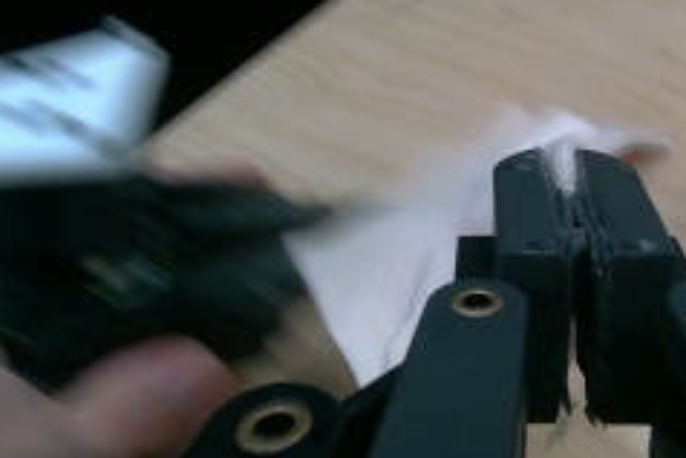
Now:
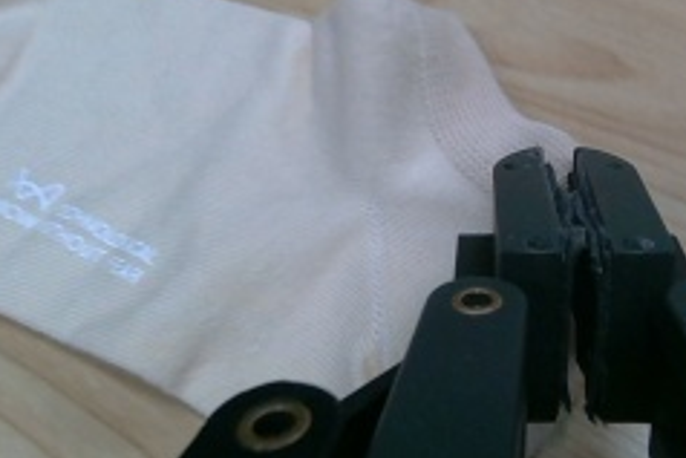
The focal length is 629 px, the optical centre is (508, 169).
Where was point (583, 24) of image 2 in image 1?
out of view
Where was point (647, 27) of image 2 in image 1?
out of view
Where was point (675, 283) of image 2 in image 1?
on the gripper
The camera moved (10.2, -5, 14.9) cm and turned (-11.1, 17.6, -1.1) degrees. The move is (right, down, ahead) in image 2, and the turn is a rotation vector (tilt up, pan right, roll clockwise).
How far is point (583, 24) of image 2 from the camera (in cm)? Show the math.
Match in image 1: out of view, so can't triangulate
Estimated depth ~ 14.7 cm
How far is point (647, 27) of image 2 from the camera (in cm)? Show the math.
Match in image 1: out of view, so can't triangulate
Estimated depth ~ 14.6 cm
